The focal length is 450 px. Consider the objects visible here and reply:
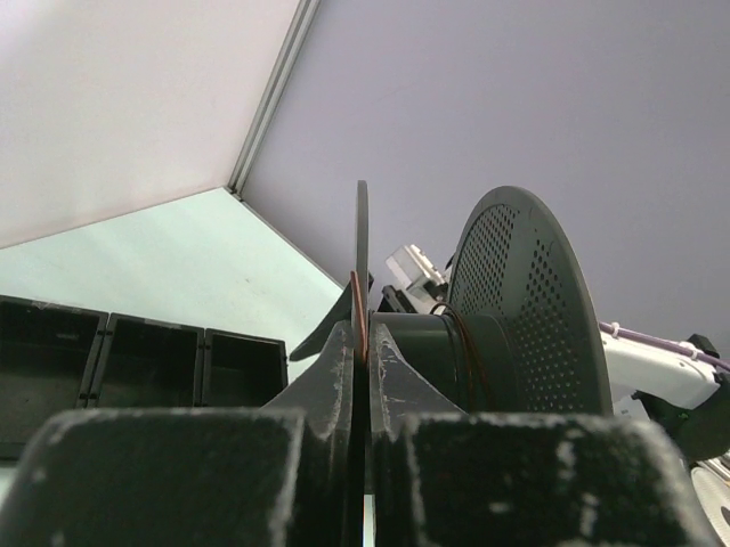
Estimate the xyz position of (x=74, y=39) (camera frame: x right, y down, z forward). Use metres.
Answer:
(-0.362, -0.293, 0.543)

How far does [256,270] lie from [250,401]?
0.980 feet

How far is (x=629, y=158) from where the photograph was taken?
724 millimetres

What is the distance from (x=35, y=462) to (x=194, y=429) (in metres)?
0.012

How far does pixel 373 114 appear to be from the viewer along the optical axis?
0.880 m

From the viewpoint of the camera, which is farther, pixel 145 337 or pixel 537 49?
pixel 537 49

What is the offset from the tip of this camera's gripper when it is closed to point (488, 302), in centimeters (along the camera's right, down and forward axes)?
(5.4, -0.6, 4.6)

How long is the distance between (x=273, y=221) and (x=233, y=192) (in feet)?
0.389

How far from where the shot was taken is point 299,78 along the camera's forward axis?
3.014 feet

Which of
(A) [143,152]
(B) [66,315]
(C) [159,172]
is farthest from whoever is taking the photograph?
(C) [159,172]

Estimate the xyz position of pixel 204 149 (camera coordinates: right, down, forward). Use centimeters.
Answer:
(-33.4, -25.8, 90.1)

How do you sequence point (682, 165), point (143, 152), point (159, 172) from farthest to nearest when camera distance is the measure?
point (159, 172)
point (143, 152)
point (682, 165)

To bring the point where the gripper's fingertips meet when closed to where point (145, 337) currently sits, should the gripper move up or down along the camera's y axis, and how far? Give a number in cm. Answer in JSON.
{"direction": "down", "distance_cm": 6.6}

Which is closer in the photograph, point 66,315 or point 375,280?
point 66,315

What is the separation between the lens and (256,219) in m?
1.006

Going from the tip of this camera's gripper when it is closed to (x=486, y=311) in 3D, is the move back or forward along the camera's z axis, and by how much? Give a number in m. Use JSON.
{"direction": "forward", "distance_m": 0.048}

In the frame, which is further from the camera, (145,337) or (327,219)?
(327,219)

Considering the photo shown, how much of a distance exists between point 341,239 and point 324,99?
0.989ft

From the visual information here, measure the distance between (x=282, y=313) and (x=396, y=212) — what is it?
1.037 ft

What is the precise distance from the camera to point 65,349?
0.586m

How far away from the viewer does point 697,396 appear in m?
0.483

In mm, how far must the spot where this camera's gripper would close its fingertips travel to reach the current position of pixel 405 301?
271

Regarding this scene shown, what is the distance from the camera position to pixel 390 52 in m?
0.823

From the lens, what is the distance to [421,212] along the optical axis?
2.994ft

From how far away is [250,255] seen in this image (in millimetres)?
909

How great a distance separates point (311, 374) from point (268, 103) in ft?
3.155

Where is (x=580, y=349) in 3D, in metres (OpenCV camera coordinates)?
(0.062, 0.021, 0.130)
